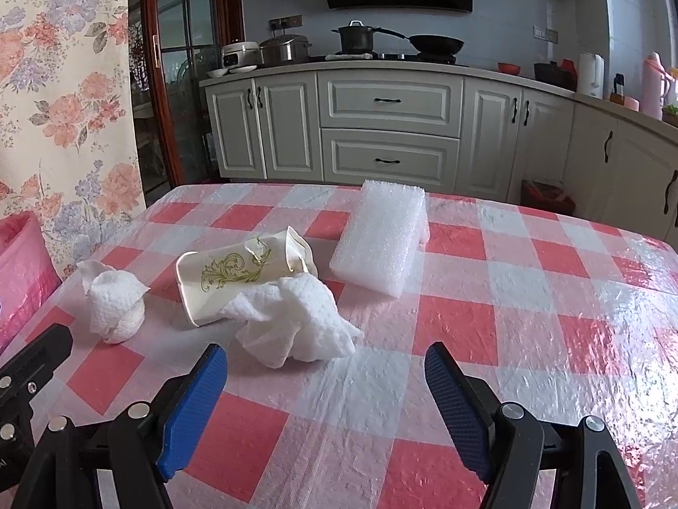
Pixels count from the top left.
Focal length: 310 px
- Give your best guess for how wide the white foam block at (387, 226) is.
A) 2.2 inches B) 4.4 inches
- A
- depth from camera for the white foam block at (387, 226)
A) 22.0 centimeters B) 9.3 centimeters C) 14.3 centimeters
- A
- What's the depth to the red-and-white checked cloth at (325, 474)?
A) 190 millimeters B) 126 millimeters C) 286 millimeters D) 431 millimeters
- B
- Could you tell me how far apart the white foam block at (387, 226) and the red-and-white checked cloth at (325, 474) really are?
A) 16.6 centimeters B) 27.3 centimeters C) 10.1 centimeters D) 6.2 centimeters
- A
